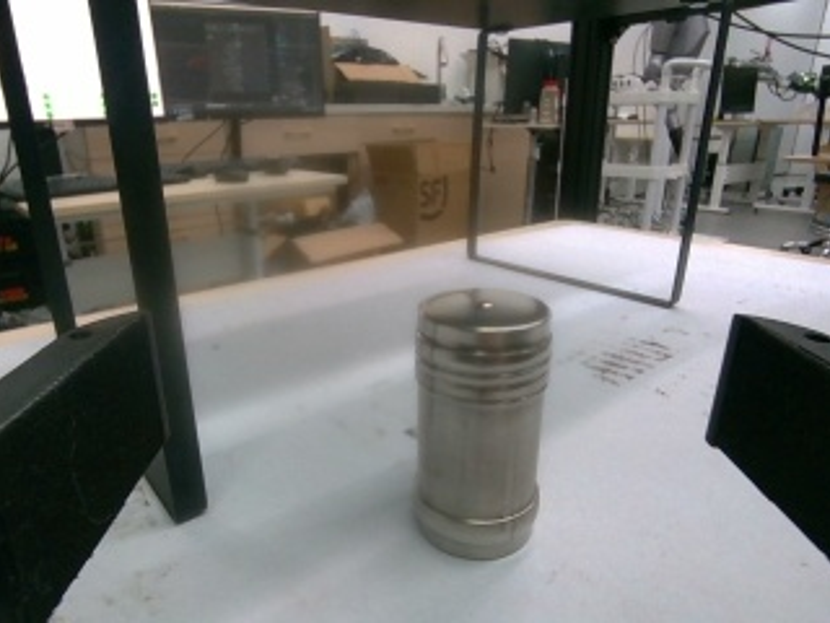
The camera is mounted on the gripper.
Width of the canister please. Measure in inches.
Somewhere near 1.5 inches.
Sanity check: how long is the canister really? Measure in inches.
It comes to about 3.4 inches.
